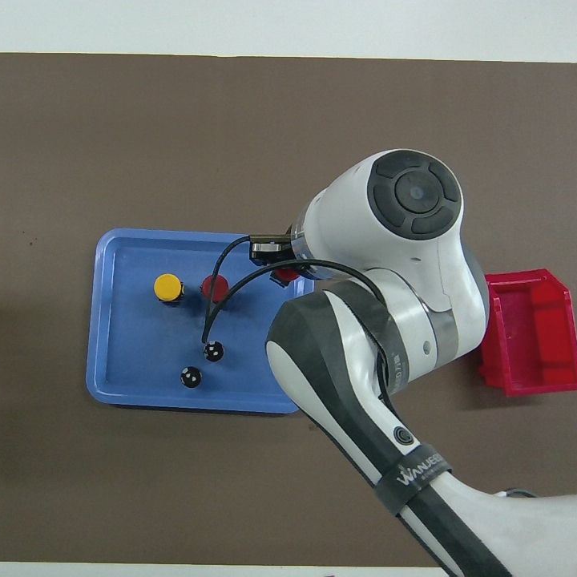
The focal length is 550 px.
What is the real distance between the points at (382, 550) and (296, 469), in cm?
17.3
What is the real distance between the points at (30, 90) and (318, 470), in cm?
75.0
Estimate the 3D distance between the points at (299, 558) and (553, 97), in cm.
83.1
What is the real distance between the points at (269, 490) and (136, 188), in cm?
50.8
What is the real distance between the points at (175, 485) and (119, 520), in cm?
9.8
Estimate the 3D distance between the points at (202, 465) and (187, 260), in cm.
31.3
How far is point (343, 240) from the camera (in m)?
0.44
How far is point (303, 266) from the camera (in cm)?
53.8
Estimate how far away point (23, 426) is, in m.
0.84
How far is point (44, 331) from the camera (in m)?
0.85
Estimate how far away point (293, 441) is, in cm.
83.6
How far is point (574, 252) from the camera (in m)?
0.87
